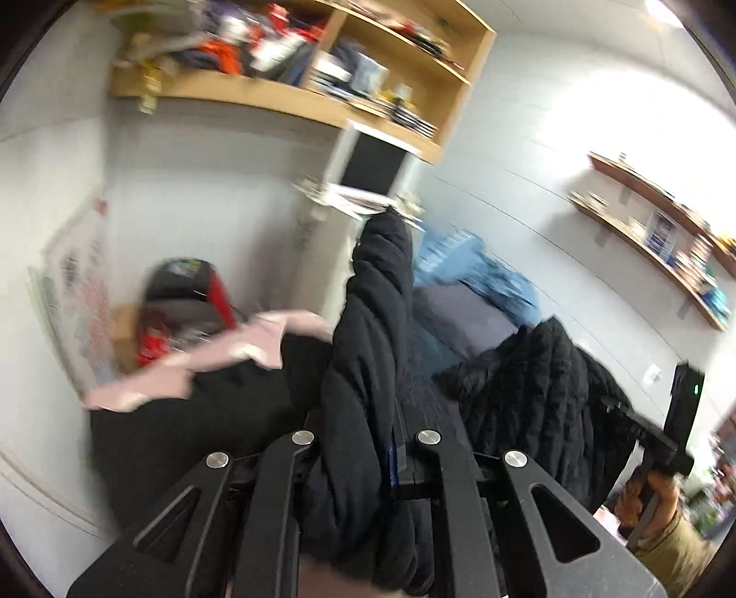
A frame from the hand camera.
Taking depth into account, what's the distance between the point at (247, 113) and the point at (522, 259)? Report lengths in meters. Return JSON.
=> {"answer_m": 1.70}
How far are the point at (440, 194) and the point at (507, 237) from each other? Report lengths in meters. Return JSON.
=> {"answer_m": 0.68}
What's the 3D distance the point at (338, 196) to the point at (578, 177)? Report lengths in meters. Return JSON.
=> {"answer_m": 1.46}
Say which is nearer to the lens: the point at (578, 177) or the point at (338, 196). Return JSON.
=> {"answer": "point at (338, 196)"}
